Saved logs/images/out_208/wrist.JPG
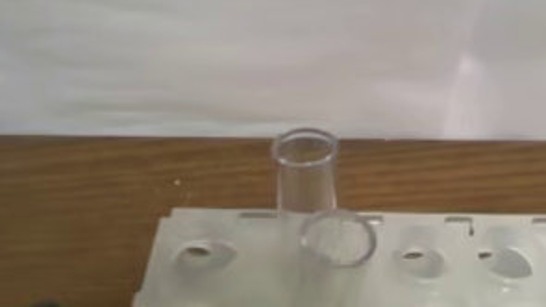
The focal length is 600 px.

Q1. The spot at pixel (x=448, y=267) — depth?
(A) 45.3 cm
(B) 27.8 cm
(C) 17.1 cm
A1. C

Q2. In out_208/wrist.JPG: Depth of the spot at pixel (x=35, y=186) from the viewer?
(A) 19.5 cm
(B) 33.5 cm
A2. B

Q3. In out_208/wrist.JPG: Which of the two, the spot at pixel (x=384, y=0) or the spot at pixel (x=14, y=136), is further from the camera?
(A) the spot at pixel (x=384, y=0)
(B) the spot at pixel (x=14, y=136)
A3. B

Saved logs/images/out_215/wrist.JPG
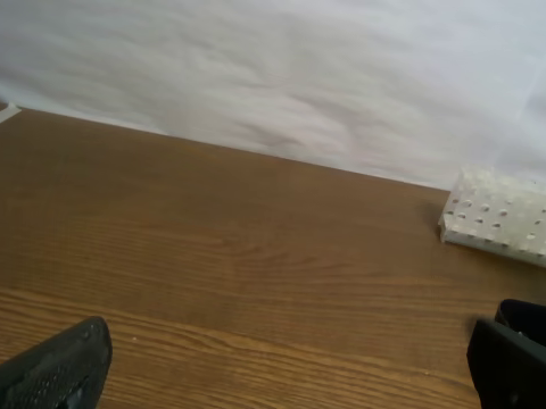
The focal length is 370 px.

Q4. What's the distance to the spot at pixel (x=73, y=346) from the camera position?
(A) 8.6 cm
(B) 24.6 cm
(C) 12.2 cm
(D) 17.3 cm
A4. A

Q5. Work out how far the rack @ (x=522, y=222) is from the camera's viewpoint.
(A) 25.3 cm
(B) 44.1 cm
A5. B

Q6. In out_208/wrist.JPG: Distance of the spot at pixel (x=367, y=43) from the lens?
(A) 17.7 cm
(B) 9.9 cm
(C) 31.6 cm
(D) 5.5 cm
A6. C

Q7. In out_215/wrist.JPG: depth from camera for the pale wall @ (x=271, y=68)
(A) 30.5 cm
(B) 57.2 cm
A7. B

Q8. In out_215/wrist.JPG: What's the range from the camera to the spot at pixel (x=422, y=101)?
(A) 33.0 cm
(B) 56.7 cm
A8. B

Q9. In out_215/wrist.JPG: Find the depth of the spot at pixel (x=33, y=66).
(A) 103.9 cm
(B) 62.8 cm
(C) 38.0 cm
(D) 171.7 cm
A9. B

